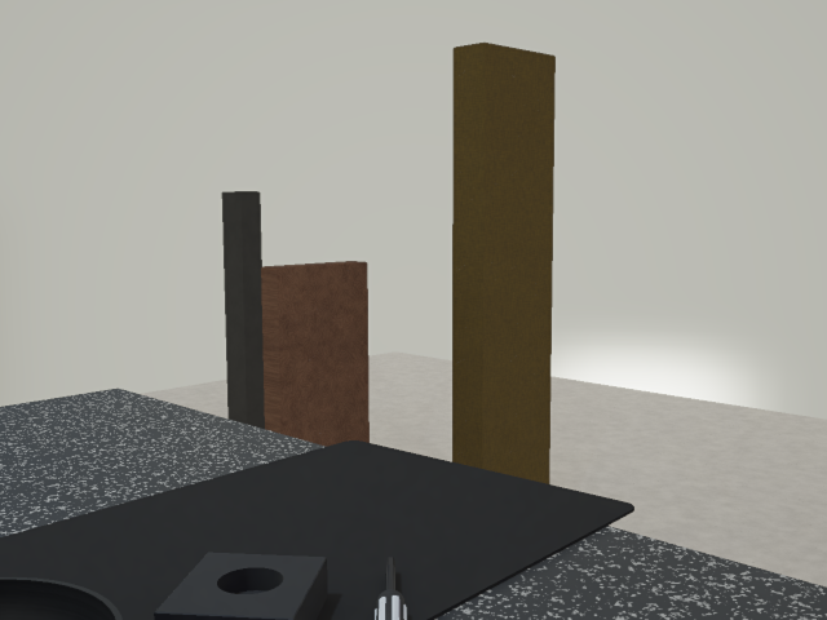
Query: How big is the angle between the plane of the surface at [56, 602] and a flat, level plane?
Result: 83 deg
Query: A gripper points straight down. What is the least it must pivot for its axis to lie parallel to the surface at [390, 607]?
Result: 86 deg
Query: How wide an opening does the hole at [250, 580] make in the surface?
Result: 3 cm
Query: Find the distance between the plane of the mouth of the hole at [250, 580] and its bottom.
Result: 1 cm
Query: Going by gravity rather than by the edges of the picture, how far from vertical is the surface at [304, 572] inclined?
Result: 90 deg
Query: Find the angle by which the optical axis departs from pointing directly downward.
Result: 83 deg
